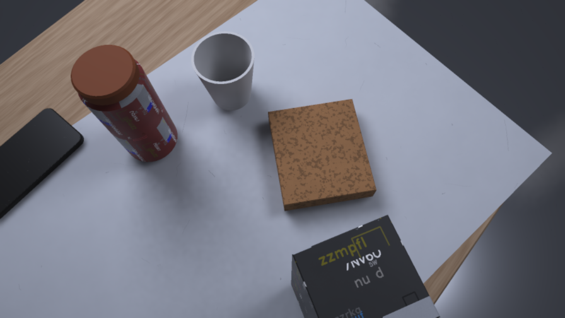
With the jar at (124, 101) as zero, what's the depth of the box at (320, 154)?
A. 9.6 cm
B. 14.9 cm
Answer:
A
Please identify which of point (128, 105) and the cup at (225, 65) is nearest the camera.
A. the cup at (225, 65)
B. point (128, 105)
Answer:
B
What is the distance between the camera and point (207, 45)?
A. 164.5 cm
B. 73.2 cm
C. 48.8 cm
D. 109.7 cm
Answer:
C
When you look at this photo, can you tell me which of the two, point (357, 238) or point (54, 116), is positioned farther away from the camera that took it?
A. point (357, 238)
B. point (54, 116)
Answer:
B
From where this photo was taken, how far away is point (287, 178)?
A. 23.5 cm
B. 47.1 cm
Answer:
B
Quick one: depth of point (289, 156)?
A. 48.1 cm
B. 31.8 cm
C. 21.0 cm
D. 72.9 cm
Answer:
A
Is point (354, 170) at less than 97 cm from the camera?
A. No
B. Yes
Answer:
B
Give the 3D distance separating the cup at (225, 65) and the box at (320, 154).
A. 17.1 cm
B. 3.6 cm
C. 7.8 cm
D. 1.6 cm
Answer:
A
